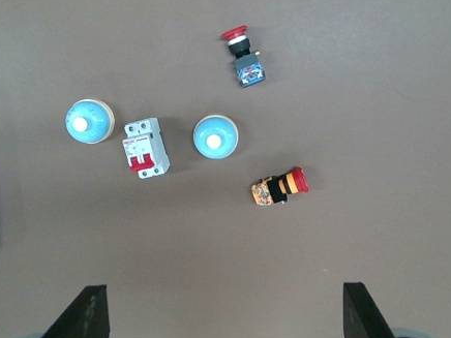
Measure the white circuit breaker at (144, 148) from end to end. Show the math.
True size: about 7.8 cm
Edge pixels: (137, 120), (152, 176)
Size in the image = sqrt((152 - 137)^2 + (176 - 120)^2) = 58 px
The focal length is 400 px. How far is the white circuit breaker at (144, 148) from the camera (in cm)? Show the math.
Distance from the camera = focal length * true size / size in the image = 400 * 7.8 / 58 = 53.8 cm
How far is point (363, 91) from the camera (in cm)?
56.7
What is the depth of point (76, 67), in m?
0.569
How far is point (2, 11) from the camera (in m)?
0.555
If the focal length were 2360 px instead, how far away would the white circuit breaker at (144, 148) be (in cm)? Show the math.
Distance from the camera = focal length * true size / size in the image = 2360 * 7.8 / 58 = 317.4 cm
